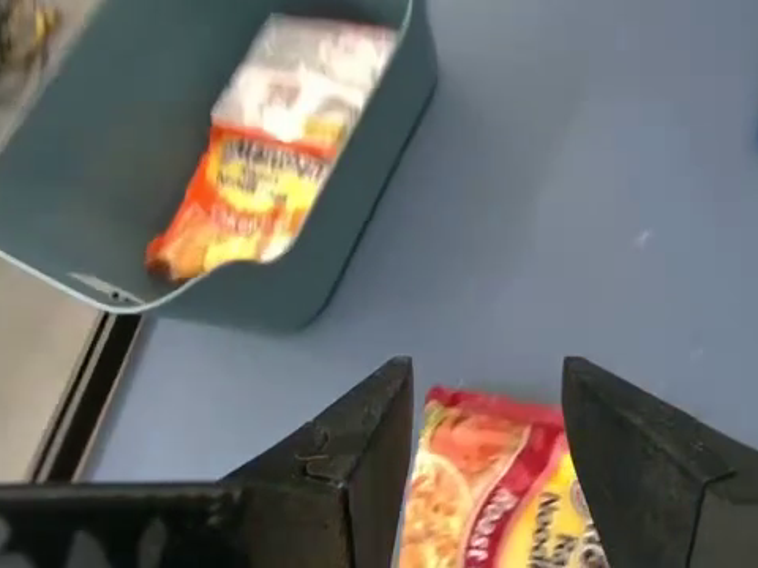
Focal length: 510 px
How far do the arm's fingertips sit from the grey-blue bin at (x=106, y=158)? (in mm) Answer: 342 mm
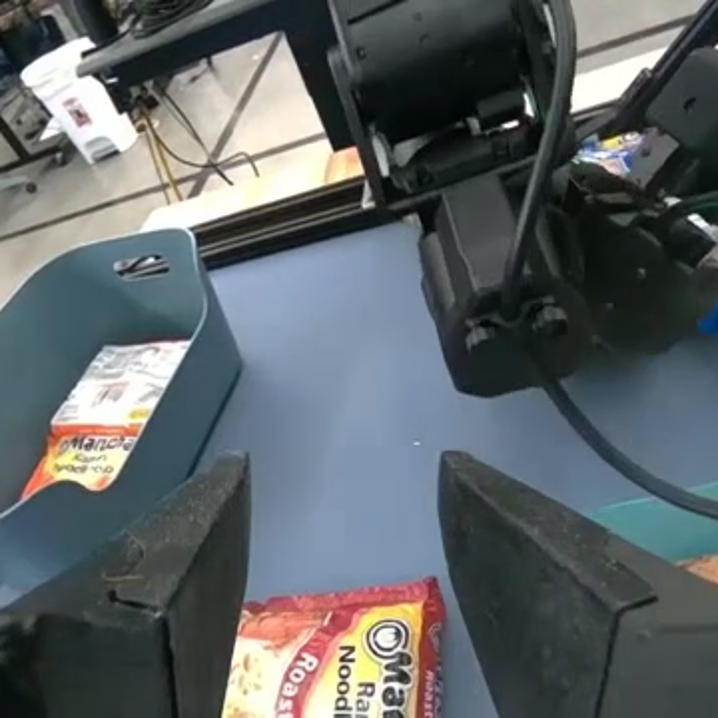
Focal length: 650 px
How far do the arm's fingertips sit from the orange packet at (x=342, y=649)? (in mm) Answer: 231 mm
